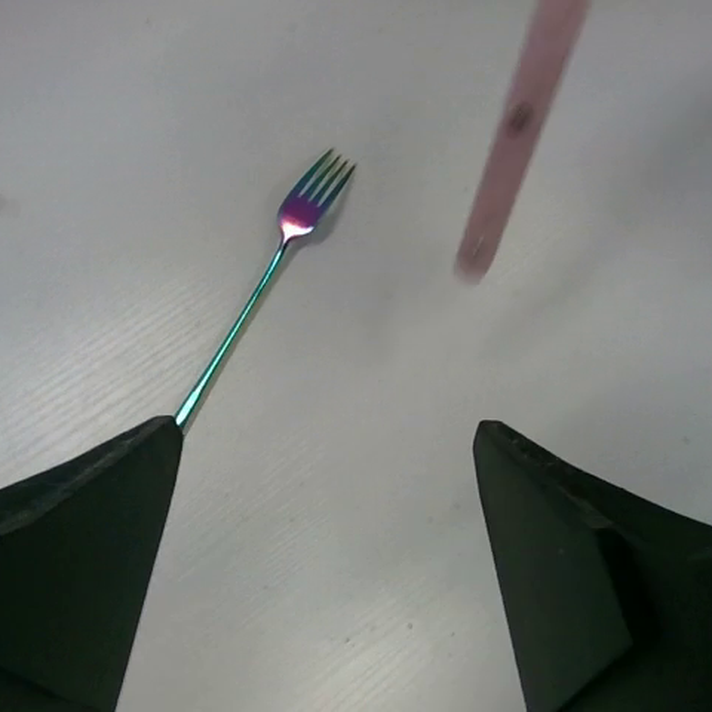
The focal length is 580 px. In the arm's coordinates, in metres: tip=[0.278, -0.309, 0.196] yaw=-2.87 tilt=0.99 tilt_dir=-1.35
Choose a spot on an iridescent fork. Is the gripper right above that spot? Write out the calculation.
Iridescent fork: at (316, 192)
Spot straight below the gripper: (315, 429)
Gap right in the picture ≈ -0.001 m
Gap up in the picture ≈ 0.133 m
Picture right, in the arm's axes = (cos(yaw), sin(yaw)) = (cos(-2.87), sin(-2.87)) = (-0.963, -0.268)
Picture up, in the arm's axes = (-sin(yaw), cos(yaw)) = (0.268, -0.963)
Move = gap right · picture right + gap up · picture up = -0.001 · (-0.963, -0.268) + 0.133 · (0.268, -0.963) = (0.037, -0.128) m
Goal = tip + move = (0.278, -0.309) + (0.037, -0.128) = (0.315, -0.437) m
Distance to move = √(0.037² + (-0.128)²) = 0.133 m
Lined up (within 0.02 m)? 0.133 ≥ 0.02, so no
